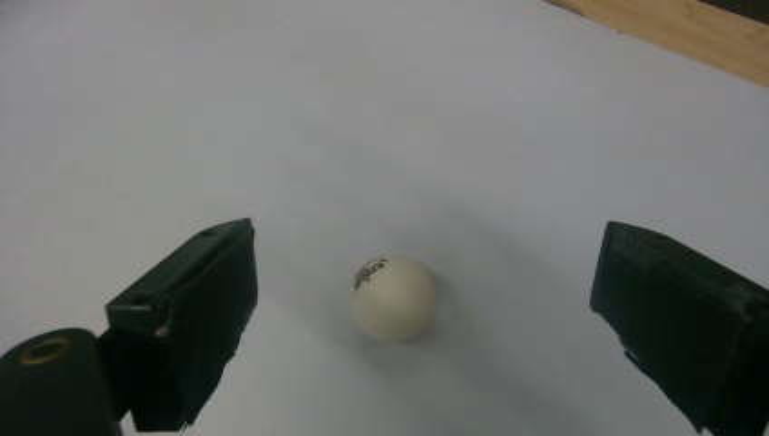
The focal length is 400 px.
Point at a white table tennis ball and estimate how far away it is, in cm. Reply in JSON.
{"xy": [394, 293], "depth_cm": 17.2}
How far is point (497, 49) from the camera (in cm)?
28.6
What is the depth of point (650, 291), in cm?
7.3
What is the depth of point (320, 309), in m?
0.207
